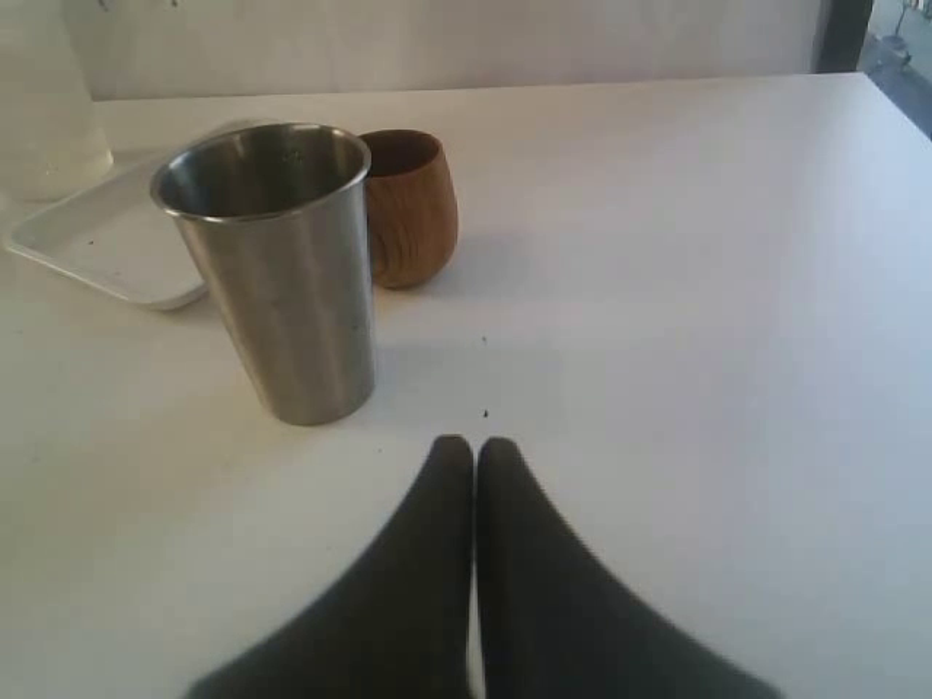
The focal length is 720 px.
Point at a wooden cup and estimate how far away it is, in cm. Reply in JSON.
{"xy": [409, 203], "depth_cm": 39.1}
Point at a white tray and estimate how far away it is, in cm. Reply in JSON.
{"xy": [102, 239], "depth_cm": 51.2}
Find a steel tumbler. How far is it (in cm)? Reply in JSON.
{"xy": [278, 271], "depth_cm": 27.5}
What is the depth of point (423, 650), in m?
0.062
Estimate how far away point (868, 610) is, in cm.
25.1
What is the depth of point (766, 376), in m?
0.351
